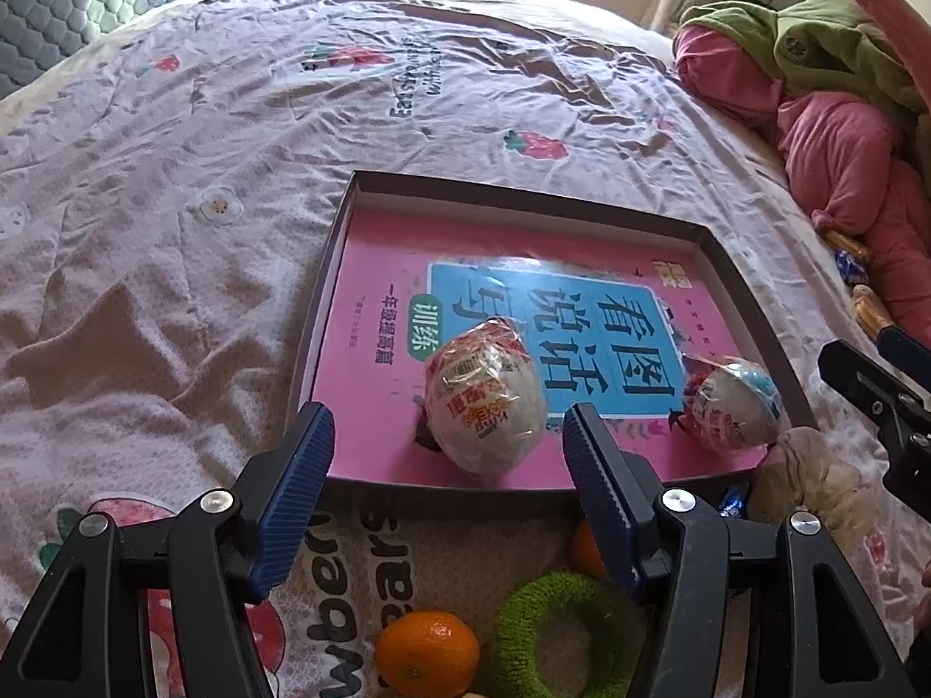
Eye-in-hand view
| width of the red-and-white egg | 51 mm |
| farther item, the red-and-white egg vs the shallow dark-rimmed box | the shallow dark-rimmed box |
